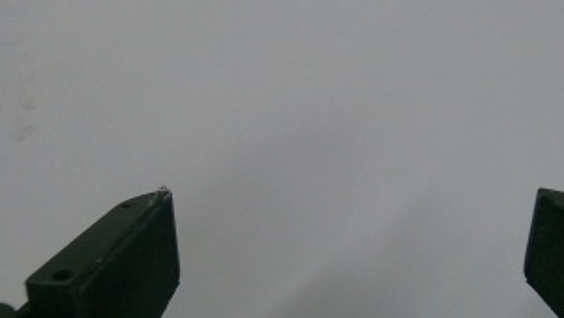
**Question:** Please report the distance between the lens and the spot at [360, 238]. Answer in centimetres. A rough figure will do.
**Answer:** It's roughly 15 cm from the lens.

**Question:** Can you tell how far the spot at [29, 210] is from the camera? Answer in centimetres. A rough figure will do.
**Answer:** Its depth is about 19 cm.

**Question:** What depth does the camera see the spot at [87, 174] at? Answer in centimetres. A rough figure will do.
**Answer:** Around 20 cm.

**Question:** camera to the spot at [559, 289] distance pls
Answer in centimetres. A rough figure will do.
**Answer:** 8 cm, roughly.

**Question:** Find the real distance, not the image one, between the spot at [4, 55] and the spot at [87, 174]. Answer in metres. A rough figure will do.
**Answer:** approx 0.13 m

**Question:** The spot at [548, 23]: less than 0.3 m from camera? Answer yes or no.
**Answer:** Yes.

